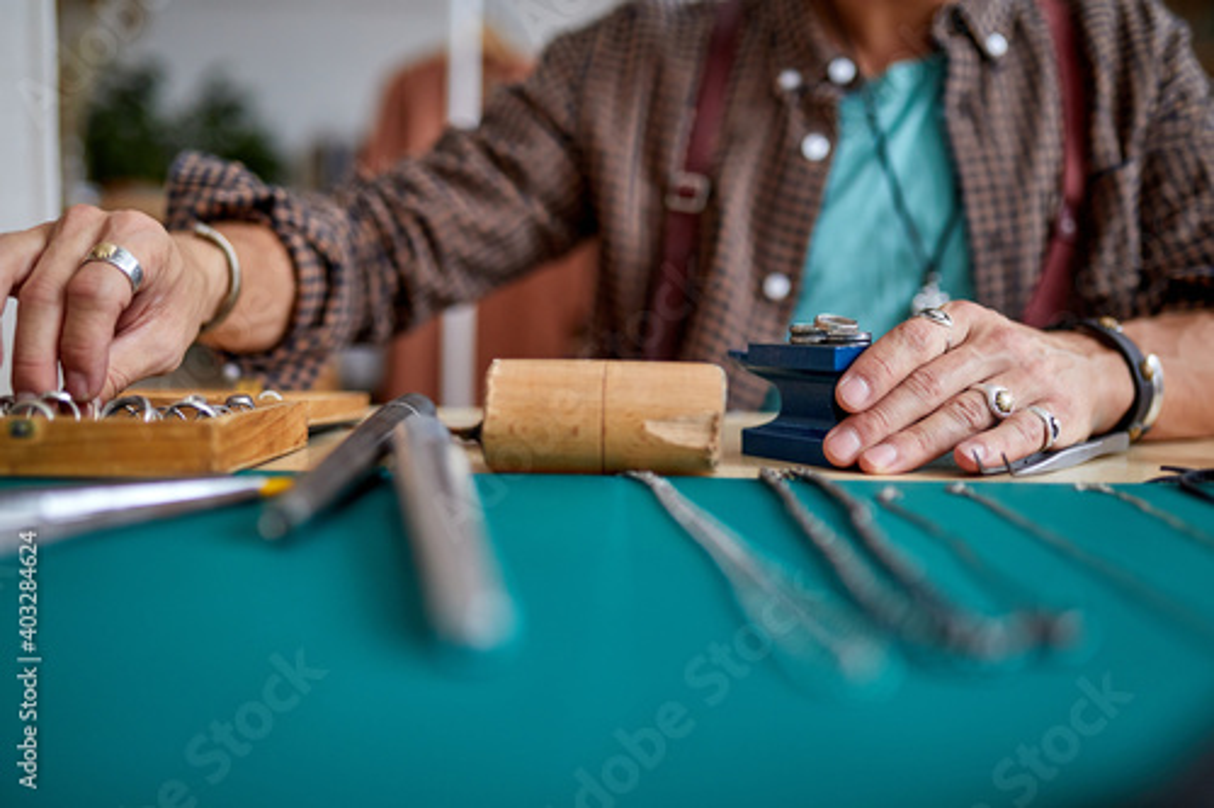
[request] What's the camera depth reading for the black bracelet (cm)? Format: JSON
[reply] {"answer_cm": 57.2}
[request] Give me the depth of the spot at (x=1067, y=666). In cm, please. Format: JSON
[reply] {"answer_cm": 31.3}
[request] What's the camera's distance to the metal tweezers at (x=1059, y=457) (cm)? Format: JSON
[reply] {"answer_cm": 50.9}
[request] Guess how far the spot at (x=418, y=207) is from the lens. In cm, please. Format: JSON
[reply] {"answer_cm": 80.0}
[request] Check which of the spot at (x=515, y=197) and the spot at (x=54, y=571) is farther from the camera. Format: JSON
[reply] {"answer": "spot at (x=515, y=197)"}
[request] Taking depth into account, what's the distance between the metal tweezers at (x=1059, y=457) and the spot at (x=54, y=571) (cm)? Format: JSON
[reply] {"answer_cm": 38.6}
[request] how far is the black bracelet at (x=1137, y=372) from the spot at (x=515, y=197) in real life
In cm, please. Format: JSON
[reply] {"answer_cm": 43.4}
